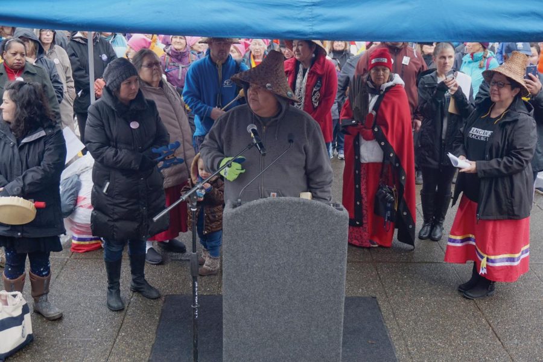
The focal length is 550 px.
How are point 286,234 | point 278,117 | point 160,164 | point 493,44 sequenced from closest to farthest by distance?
point 286,234
point 278,117
point 160,164
point 493,44

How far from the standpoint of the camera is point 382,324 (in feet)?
13.0

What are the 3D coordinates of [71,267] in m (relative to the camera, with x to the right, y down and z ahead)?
(-1.71, 0.74, 4.74)

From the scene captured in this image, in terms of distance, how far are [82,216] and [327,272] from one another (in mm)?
2943

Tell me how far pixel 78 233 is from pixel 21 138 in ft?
5.10

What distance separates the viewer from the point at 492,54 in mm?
7328

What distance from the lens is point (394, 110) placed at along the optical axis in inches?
191

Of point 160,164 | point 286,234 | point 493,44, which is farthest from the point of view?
point 493,44

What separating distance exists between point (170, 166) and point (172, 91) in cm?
63

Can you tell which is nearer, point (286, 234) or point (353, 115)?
point (286, 234)

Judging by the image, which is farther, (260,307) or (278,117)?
(278,117)

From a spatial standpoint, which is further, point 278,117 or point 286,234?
point 278,117

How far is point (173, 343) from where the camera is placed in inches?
146

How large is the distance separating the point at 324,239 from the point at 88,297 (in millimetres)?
2309

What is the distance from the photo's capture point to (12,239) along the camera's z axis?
373 centimetres

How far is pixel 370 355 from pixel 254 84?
1.90 metres

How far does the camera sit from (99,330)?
3854 millimetres

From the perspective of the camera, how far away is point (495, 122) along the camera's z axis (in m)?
4.09

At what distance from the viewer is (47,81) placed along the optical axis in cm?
586

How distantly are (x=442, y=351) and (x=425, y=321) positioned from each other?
361mm

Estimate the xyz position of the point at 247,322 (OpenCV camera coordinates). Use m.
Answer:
(-0.13, 0.74, 2.91)

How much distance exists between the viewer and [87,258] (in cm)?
491

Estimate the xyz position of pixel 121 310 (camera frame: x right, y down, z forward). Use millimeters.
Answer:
(-1108, 959, 4098)
